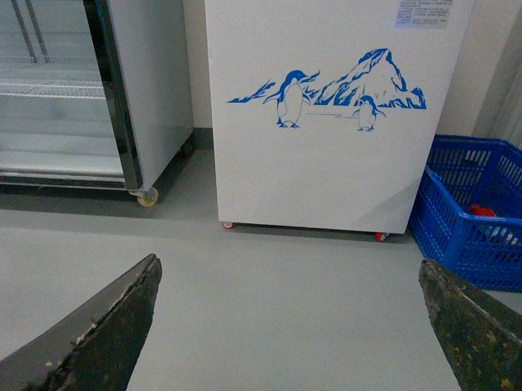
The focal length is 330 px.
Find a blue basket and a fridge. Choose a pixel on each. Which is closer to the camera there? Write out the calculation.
Blue basket: pixel (470, 170), depth ≈ 96.3 cm
Fridge: pixel (329, 90), depth ≈ 69.0 cm
Comparison: 69.0 < 96.3
Closer: fridge
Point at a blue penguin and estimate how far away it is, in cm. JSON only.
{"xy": [290, 97], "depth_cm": 70.5}
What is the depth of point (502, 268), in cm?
73.1
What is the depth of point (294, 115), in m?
0.722
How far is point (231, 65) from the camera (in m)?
0.689
